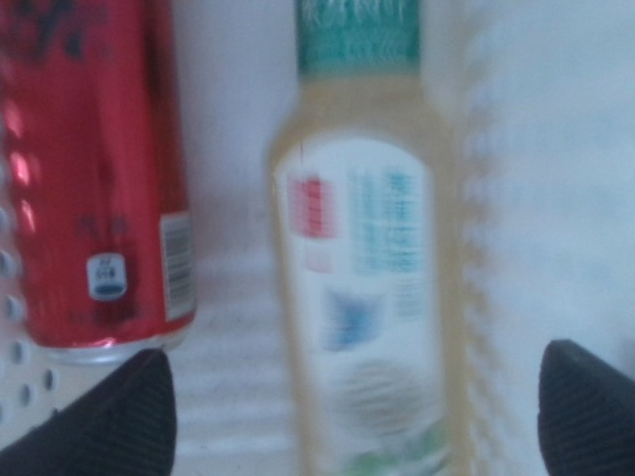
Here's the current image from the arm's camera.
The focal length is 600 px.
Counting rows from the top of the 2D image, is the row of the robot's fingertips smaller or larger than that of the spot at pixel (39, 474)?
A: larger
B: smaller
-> B
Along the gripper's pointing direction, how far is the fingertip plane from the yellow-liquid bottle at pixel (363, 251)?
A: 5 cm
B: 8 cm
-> A
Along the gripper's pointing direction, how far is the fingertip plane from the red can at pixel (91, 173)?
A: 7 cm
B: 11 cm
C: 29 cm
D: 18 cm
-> A
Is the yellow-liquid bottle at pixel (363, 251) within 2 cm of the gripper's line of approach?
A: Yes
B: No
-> A
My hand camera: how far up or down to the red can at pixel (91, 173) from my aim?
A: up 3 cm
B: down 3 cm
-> A
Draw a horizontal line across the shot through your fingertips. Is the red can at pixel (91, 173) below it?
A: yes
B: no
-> B
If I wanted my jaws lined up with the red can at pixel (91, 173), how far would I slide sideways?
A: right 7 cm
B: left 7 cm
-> B
